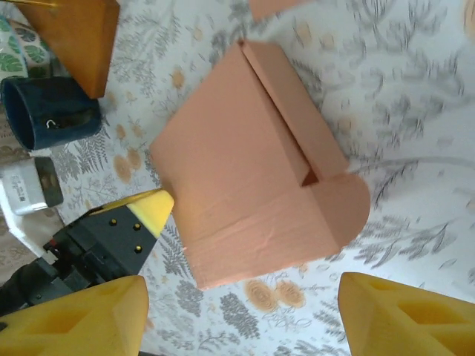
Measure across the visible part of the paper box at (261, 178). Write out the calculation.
Real size ~ 13.8 cm
Endpoints: (221, 60), (291, 265)
Size in pixels = sqrt((291 - 221)**2 + (265 - 60)**2) = 217 px
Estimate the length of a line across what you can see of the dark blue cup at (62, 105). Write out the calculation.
Real size ~ 11.4 cm
Endpoints: (6, 116), (94, 99)
Size in pixels = sqrt((94 - 6)**2 + (116 - 99)**2) = 90 px
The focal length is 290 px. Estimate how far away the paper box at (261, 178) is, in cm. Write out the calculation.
Depth = focal length * real size / size in pixels = 290 * 13.8 / 217 = 18.4 cm
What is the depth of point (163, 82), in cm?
29.7
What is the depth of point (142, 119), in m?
0.34
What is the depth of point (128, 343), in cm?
8.0
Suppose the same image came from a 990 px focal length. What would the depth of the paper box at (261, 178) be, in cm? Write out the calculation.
Depth = focal length * real size / size in pixels = 990 * 13.8 / 217 = 63.0 cm
